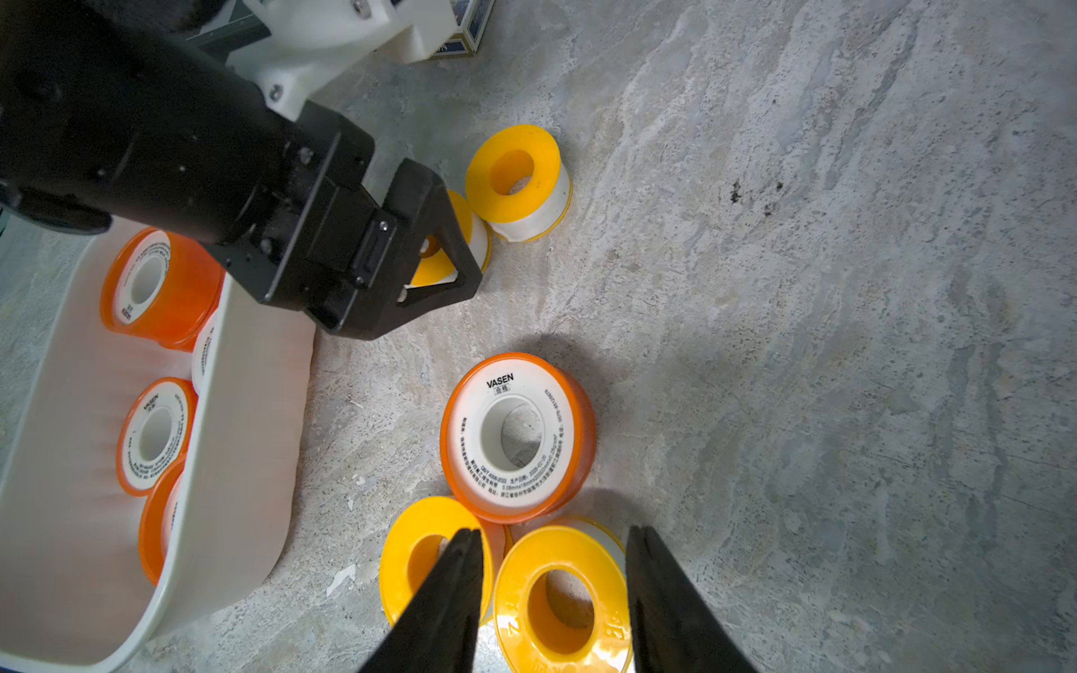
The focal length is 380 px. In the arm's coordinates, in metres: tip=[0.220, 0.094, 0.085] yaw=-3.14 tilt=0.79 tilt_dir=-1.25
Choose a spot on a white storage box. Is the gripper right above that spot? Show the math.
White storage box: pixel (233, 540)
Spot straight below the gripper: (602, 505)
Error right in the image: about -0.173 m
Error up in the image: about -0.020 m
Image right, in the arm's axes = (cos(yaw), sin(yaw)) = (cos(-3.14), sin(-3.14)) = (-1.000, -0.002)
Image up, in the arm's axes = (-sin(yaw), cos(yaw)) = (0.002, -1.000)
Move = error right * image right + error up * image up = -0.173 * (-1.000, -0.002) + (-0.020) * (0.002, -1.000) = (0.173, 0.020) m
Target = tip + move = (0.220, 0.094) + (0.173, 0.020) = (0.393, 0.114) m
Length of the move = sqrt(0.173^2 + 0.020^2) = 0.174 m
Lined up (within 0.02 m)? 0.174 >= 0.02, so no
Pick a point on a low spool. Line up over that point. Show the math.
Low spool: pixel (570, 545)
Spot straight below the gripper: (602, 505)
Error right in the image: about -0.010 m
Error up in the image: about -0.012 m
Image right, in the arm's axes = (cos(yaw), sin(yaw)) = (cos(-3.14), sin(-3.14)) = (-1.000, -0.002)
Image up, in the arm's axes = (-sin(yaw), cos(yaw)) = (0.002, -1.000)
Move = error right * image right + error up * image up = -0.010 * (-1.000, -0.002) + (-0.012) * (0.002, -1.000) = (0.010, 0.012) m
Target = tip + move = (0.220, 0.094) + (0.010, 0.012) = (0.230, 0.106) m
Length of the move = sqrt(0.010^2 + 0.012^2) = 0.016 m
Lined up before moving (within 0.02 m)? 0.016 < 0.02, so yes
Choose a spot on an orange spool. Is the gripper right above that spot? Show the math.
Orange spool: pixel (166, 279)
Spot straight below the gripper: (602, 505)
Error right in the image: about -0.254 m
Error up in the image: about 0.111 m
Image right, in the arm's axes = (cos(yaw), sin(yaw)) = (cos(-3.14), sin(-3.14)) = (-1.000, -0.002)
Image up, in the arm's axes = (-sin(yaw), cos(yaw)) = (0.002, -1.000)
Move = error right * image right + error up * image up = -0.254 * (-1.000, -0.002) + 0.111 * (0.002, -1.000) = (0.254, -0.110) m
Target = tip + move = (0.220, 0.094) + (0.254, -0.110) = (0.474, -0.016) m
Length of the move = sqrt(0.254^2 + (-0.110)^2) = 0.277 m
Lined up (within 0.02 m)? 0.277 >= 0.02, so no
